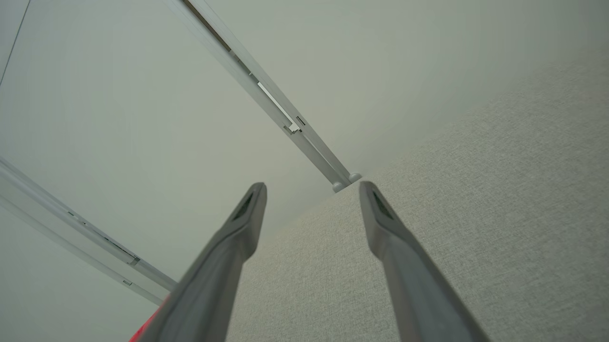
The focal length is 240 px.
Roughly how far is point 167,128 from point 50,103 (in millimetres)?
434

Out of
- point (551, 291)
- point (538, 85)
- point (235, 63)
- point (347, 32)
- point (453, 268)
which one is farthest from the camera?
point (235, 63)

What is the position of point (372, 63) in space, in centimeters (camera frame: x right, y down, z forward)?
(18.4, -28.6, 62.7)

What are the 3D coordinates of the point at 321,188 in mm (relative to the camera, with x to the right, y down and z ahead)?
(63, 66, 839)

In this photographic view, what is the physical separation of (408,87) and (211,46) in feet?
1.834

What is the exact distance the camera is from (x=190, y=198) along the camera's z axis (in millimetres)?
908

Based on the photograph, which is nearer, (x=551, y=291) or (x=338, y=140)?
(x=551, y=291)

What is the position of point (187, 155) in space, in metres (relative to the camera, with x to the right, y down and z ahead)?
(-0.409, -0.052, 0.821)

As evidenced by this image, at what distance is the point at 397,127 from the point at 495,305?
588 mm

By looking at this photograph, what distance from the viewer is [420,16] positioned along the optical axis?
56.6cm

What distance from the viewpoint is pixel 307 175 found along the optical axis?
81.9cm

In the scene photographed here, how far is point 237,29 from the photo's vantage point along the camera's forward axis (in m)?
0.620

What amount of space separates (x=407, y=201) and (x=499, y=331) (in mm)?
175

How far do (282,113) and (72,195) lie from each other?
98.5 cm

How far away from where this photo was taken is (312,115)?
0.710 meters

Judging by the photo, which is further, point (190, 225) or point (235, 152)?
point (190, 225)

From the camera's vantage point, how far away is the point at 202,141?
0.791 metres

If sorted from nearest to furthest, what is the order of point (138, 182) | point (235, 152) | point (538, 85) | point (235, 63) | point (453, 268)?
point (453, 268), point (538, 85), point (235, 63), point (235, 152), point (138, 182)

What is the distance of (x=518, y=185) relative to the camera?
23.5cm

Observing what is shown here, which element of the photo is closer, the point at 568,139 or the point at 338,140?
the point at 568,139

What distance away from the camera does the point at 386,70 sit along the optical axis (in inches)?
24.82

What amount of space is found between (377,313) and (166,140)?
2.699 feet

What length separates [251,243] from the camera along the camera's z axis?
0.286 feet
